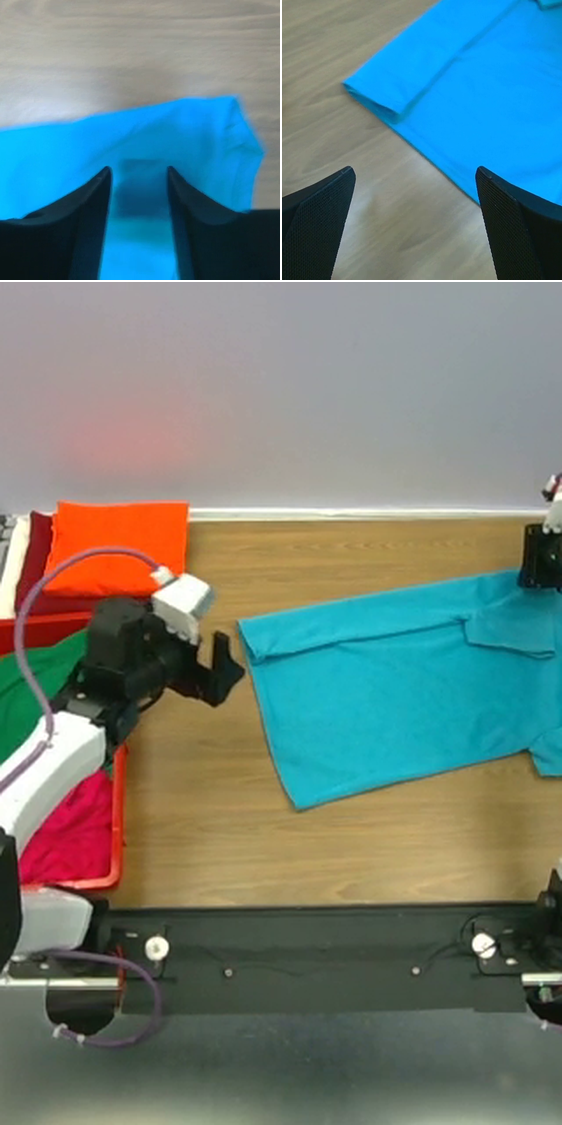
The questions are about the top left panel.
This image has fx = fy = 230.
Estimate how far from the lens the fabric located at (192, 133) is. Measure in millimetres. Approximately 159 mm.
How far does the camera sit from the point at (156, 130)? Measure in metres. About 0.161 m from the camera.
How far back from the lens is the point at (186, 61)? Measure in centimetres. Close to 15.4 cm.
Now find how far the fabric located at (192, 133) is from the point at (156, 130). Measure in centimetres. It's about 2.5 cm.
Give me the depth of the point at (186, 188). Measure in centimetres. Approximately 10.5 cm.
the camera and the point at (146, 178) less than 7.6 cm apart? no
